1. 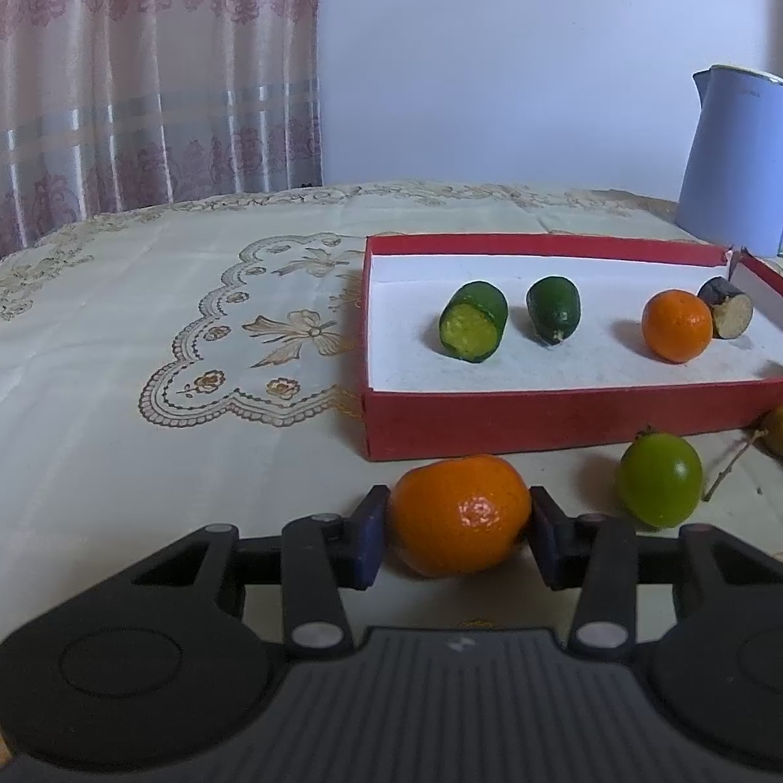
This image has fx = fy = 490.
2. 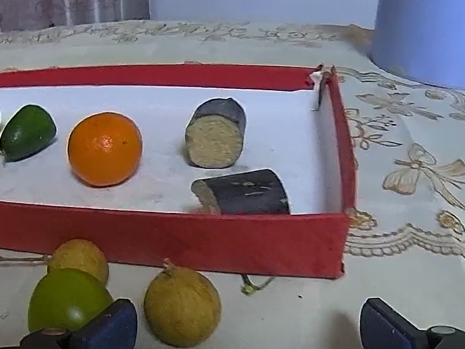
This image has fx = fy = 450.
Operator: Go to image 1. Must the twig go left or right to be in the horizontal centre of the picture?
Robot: left
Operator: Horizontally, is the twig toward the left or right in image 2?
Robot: left
